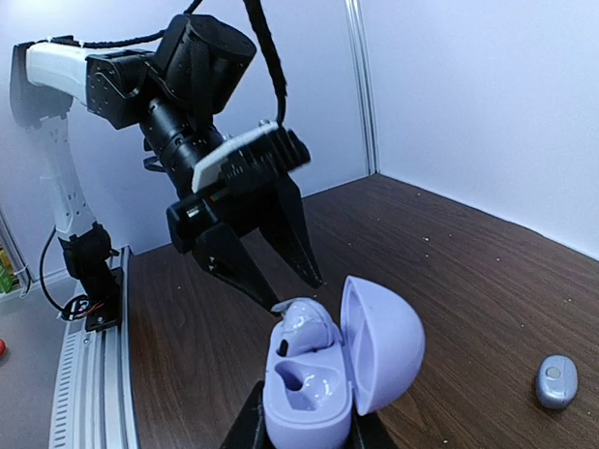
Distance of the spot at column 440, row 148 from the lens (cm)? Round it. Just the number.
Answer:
71
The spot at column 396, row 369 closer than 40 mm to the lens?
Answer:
No.
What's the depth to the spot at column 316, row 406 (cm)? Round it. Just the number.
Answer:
7
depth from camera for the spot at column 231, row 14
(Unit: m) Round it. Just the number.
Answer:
0.65
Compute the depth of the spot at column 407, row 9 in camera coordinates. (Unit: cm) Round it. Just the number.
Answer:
63
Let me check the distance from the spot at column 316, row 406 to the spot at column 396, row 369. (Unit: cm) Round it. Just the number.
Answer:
2
